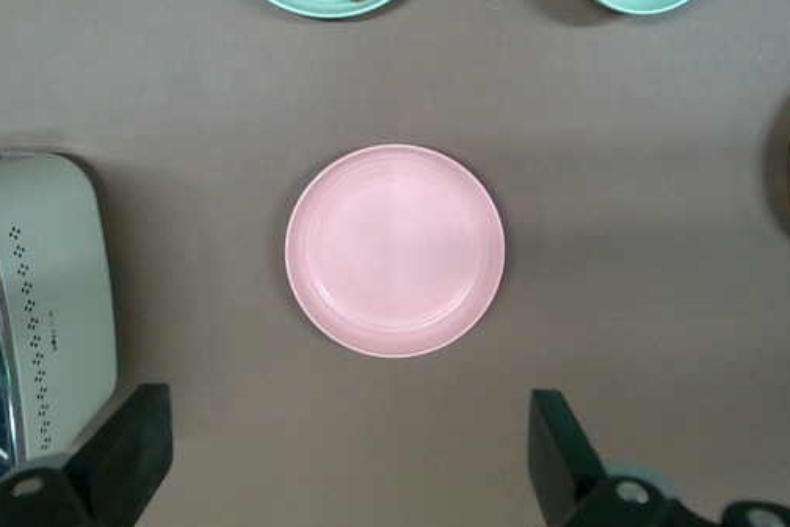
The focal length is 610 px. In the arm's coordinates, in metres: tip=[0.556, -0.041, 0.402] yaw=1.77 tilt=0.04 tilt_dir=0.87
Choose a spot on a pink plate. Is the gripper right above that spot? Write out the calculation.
Pink plate: pixel (395, 250)
Going straight down, the gripper lands at: (370, 209)
Error right in the picture ≈ 0.023 m
Error up in the picture ≈ -0.040 m
Picture right, in the arm's axes = (cos(yaw), sin(yaw)) = (cos(1.77), sin(1.77)) = (-0.198, 0.980)
Picture up, in the arm's axes = (-sin(yaw), cos(yaw)) = (-0.980, -0.198)
Move = error right * picture right + error up * picture up = 0.023 * (-0.198, 0.980) + (-0.040) * (-0.980, -0.198) = (0.035, 0.030) m
Goal = tip + move = (0.556, -0.041) + (0.035, 0.030) = (0.591, -0.011) m
Distance to move = sqrt(0.035^2 + 0.030^2) = 0.046 m
Lined up (within 0.02 m)? 0.046 >= 0.02, so no
